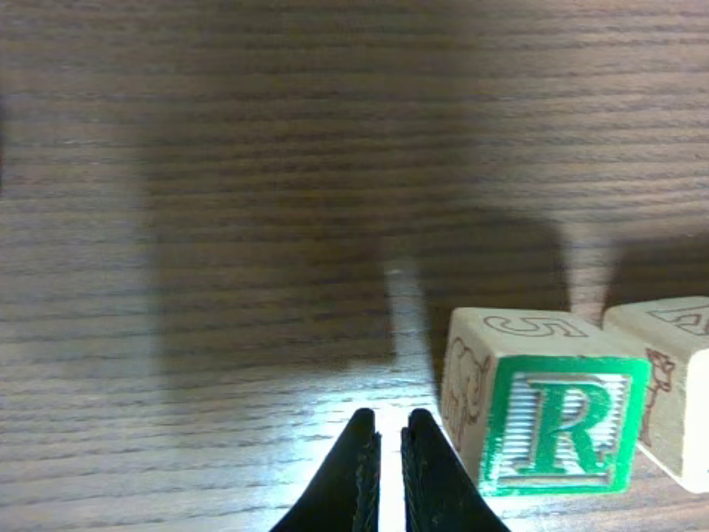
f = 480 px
How far is the surface at [123, 169] from where the picture was taken?
Answer:
approximately 10.1 cm
What's the distance from my viewpoint to the surface at [250, 181]?
Answer:
approximately 10.3 cm
Straight-line distance, the surface at [136, 253] to the surface at [495, 296]?
Answer:
approximately 7.9 cm
depth from camera for the surface at [501, 280]
Answer:
approximately 11.0 cm
How far does the camera sit from the surface at [136, 253]?
Answer:
approximately 10.4 cm
Estimate how far the surface at [501, 280] lies from the surface at [250, 181] in the physical scene.
Answer:
approximately 6.0 cm
What is the depth value of the surface at [197, 365]?
Answer:
approximately 10.9 cm
